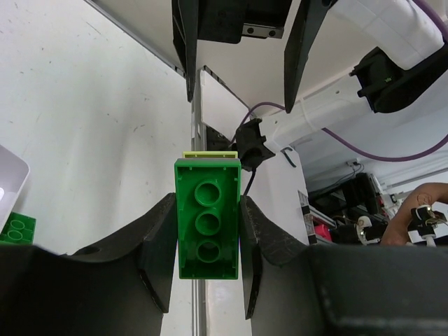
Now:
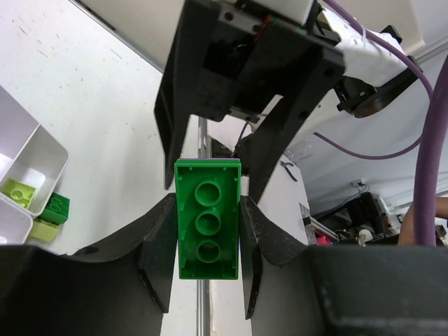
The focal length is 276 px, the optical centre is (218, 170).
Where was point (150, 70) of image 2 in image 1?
[135, 47]
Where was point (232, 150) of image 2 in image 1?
[229, 139]
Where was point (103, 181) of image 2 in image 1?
[80, 188]
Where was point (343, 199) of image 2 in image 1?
[338, 178]
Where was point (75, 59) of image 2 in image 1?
[41, 35]
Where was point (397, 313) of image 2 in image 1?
on the gripper
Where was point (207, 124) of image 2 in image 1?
[201, 109]
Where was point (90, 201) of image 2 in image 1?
[65, 215]
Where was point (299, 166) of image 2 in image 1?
[297, 150]
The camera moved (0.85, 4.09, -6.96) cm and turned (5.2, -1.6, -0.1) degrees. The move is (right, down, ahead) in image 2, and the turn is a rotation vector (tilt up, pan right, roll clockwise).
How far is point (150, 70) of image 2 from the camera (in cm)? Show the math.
In image 1: (135, 47)
Lens distortion: small
With the camera's turn undone = (135, 47) rotated by (-5.2, 1.6, 0.1) degrees = (146, 77)
Shift in y = 77 - 70 = 7 px, too small to triangulate
Depth ≈ 68.5 cm
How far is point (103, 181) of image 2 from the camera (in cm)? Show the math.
In image 1: (80, 188)
Lens distortion: small
With the camera's turn undone = (80, 188) rotated by (-5.2, 1.6, 0.1) degrees = (88, 213)
Shift in y = 213 - 181 = 32 px
Pixels from centre = 213 - 170 = 43 px
Depth = (focal length · move down - pixels from centre · move ahead) / shift = (276 · 4.09 - 43 · (-6.96)) / 32 = (1128.84 - (-299.28)) / 32 = 1428.12 / 32 = 44.6 cm
